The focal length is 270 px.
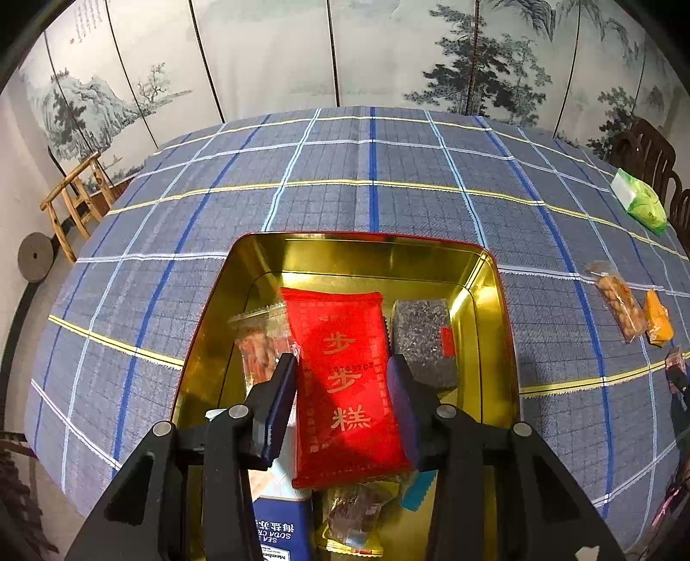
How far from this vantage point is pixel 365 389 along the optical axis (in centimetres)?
11.8

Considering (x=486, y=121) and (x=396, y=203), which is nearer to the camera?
(x=396, y=203)

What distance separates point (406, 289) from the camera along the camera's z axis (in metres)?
0.197

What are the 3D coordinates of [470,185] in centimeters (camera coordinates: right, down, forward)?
(15.0, -12.8, 27.0)

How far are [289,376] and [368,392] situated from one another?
0.131 ft

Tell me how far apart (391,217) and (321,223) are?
6.8 cm

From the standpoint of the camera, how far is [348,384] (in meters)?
0.119

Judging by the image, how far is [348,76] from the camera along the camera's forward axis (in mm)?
727

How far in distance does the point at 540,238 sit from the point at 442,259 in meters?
0.155

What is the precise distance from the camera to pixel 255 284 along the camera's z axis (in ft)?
0.644

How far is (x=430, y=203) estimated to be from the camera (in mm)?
253

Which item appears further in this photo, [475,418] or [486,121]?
[486,121]

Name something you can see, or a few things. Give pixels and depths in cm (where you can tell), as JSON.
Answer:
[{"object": "gold-lined tin", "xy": [496, 302], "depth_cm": 14.0}, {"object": "clear-wrapped orange snack", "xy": [259, 345]}, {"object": "blue soda cracker box", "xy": [280, 527]}, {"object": "red cake packet", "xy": [345, 380], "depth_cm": 12.0}, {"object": "dark sesame bar", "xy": [425, 341], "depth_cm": 14.7}]

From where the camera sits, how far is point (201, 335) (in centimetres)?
13.9

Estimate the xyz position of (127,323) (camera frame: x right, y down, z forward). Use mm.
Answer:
(-217, 30, 202)

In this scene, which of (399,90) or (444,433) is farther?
(399,90)

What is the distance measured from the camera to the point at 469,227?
233mm

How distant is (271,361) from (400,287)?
108mm
